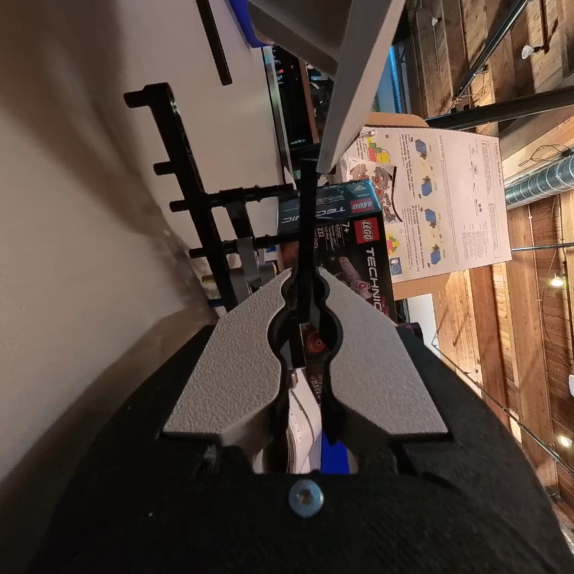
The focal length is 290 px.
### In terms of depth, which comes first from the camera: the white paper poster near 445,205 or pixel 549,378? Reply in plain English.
Pretty sure it's the white paper poster near 445,205.

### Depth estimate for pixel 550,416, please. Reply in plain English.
Looks like 390 cm.

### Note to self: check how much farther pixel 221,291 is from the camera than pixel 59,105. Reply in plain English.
Pixel 221,291 is farther by 6 cm.

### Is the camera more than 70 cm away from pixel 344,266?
no

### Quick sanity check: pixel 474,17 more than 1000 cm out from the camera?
no

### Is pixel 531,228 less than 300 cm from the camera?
no

